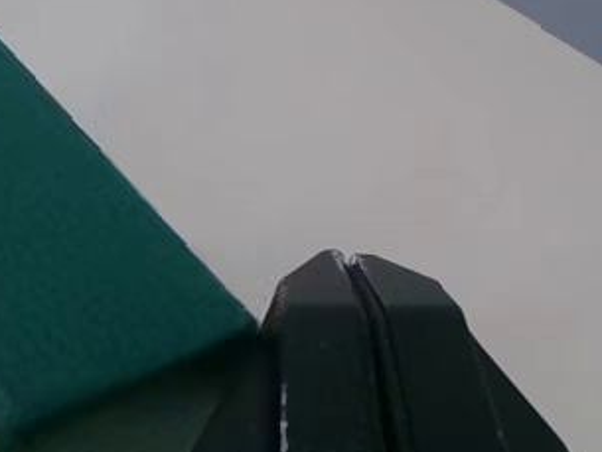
How far does the camera sit from the spot at pixel <295, 293>?
[A] 8.6 centimetres [B] 4.9 centimetres
=> A
Let me know the depth of the spot at pixel <79, 340>.
[A] 17.5 centimetres [B] 7.5 centimetres [C] 11.4 centimetres [D] 26.8 centimetres
=> B
How far away from the viewer does the spot at pixel <149, 257> sit?
[A] 8.4 centimetres [B] 2.3 centimetres [C] 4.4 centimetres
=> A
Estimate, in the real 3D scene, the distance from the spot at pixel <188, 277> to the spot at pixel <79, 340>. [cm]
=> 1.4 centimetres
